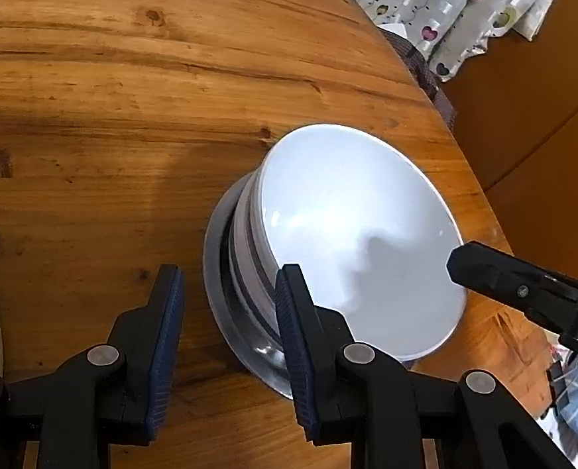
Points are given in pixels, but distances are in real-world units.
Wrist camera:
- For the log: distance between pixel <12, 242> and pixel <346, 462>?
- ~20.4cm
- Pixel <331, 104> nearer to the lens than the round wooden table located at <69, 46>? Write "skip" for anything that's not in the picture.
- no
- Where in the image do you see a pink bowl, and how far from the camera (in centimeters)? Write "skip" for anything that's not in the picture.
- skip
